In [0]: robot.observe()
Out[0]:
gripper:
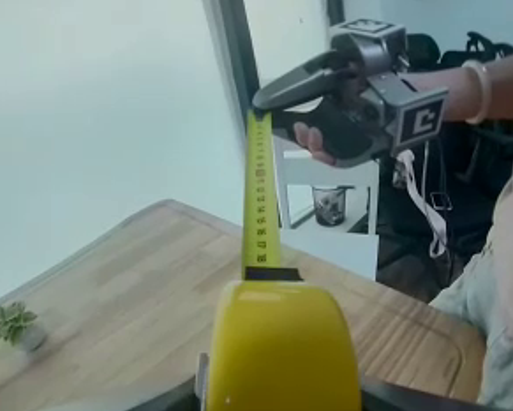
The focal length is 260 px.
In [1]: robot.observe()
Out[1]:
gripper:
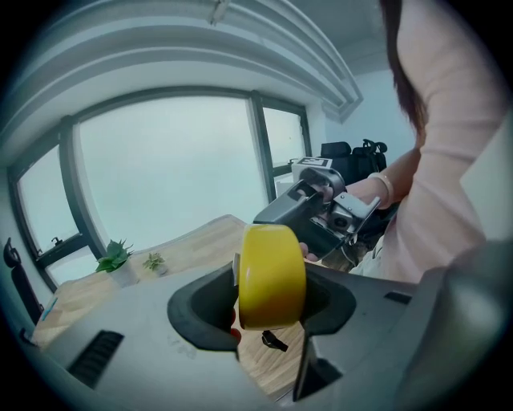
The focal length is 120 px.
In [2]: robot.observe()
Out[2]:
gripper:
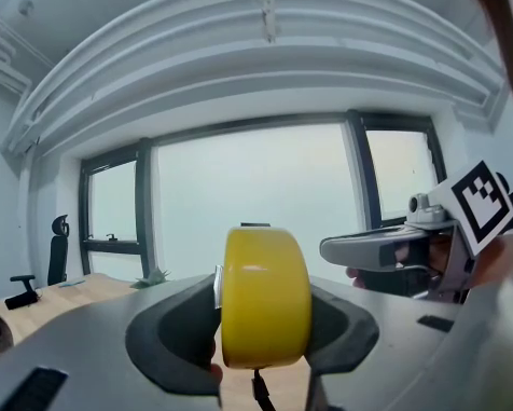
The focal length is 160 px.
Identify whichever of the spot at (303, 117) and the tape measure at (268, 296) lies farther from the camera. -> spot at (303, 117)
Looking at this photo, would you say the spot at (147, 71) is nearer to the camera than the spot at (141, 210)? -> Yes.
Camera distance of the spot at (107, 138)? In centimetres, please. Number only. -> 98.1
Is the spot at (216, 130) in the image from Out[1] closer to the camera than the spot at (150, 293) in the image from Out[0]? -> No.
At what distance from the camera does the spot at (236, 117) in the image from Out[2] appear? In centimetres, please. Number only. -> 106.0
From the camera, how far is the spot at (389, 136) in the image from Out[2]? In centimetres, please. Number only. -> 103.4
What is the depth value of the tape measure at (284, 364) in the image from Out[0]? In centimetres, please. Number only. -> 6.3
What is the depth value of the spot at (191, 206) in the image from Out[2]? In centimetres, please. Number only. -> 118.4
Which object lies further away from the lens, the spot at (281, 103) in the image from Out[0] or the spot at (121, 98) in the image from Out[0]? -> spot at (121, 98) in the image from Out[0]
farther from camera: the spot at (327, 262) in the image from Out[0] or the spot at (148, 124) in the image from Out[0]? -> spot at (148, 124) in the image from Out[0]
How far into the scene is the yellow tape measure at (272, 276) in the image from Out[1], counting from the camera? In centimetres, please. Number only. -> 6.5
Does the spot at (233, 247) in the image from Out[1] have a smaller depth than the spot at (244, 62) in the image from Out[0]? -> Yes.
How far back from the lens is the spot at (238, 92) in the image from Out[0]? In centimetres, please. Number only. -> 119.9
